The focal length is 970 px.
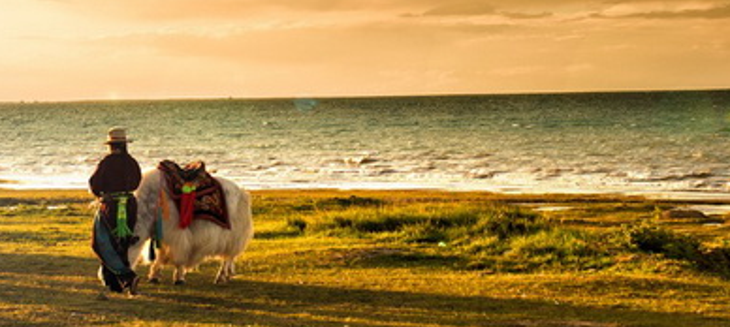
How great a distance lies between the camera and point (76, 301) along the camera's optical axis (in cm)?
1273

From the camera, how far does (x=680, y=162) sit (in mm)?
60280

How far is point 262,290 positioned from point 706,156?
55.5m

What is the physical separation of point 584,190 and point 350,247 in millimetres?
28868

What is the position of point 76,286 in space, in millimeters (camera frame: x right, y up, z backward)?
(-4143, -1767, -14005)

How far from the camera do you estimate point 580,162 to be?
6280 centimetres

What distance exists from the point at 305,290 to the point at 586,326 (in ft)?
14.3

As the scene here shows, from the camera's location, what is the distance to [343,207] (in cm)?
3166

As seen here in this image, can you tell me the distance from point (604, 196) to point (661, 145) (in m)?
37.4

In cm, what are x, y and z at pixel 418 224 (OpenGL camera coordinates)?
(126, -143, -2269)

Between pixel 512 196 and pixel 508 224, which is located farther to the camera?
pixel 512 196

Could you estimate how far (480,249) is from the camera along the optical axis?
19.3 metres

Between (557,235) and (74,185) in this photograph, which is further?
(74,185)

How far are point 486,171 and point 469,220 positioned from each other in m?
35.4

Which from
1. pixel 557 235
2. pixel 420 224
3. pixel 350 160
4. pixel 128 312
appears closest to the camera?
pixel 128 312

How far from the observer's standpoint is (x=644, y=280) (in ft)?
47.7

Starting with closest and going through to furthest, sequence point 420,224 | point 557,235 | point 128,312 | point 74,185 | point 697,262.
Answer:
point 128,312 < point 697,262 < point 557,235 < point 420,224 < point 74,185

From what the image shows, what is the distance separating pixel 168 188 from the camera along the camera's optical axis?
1405cm

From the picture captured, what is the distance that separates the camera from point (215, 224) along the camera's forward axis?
14.3 m

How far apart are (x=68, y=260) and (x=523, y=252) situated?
821 centimetres

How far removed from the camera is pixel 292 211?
30.5 m

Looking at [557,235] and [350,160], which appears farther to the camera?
[350,160]

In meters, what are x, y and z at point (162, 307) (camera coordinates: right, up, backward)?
(-2.58, -1.84, -12.47)
